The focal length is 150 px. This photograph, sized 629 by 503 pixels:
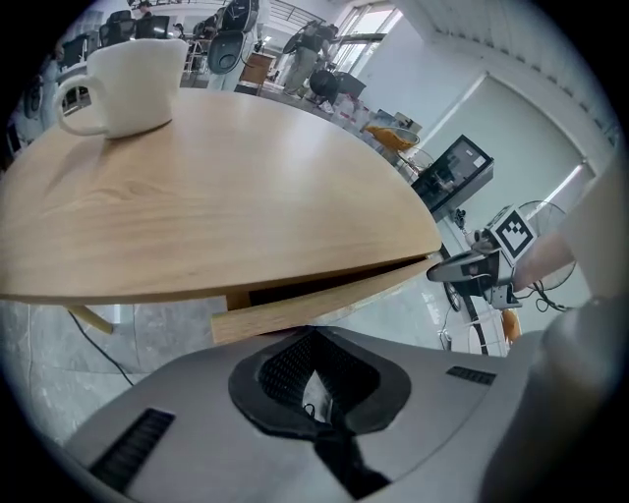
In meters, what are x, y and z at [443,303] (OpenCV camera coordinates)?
(1.238, 0.528, 1.126)

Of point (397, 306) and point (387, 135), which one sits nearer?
point (397, 306)

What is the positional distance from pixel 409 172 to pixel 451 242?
50.09 inches

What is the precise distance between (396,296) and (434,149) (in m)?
2.502

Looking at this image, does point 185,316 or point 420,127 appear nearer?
point 185,316

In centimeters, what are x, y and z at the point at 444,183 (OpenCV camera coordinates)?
(123.7, -63.4, 108.7)

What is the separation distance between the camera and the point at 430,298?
1060mm

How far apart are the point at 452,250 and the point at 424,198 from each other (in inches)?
39.28

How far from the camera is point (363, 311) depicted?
0.684m

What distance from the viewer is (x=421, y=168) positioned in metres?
1.984

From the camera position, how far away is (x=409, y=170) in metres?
2.012

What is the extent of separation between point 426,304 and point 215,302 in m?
1.359

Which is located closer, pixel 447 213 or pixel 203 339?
pixel 203 339

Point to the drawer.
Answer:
(324, 302)

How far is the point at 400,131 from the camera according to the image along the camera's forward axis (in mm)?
1576

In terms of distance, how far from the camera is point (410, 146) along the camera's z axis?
143.0cm

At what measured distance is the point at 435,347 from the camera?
0.783 m

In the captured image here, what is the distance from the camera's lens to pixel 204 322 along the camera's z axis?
1.244 ft
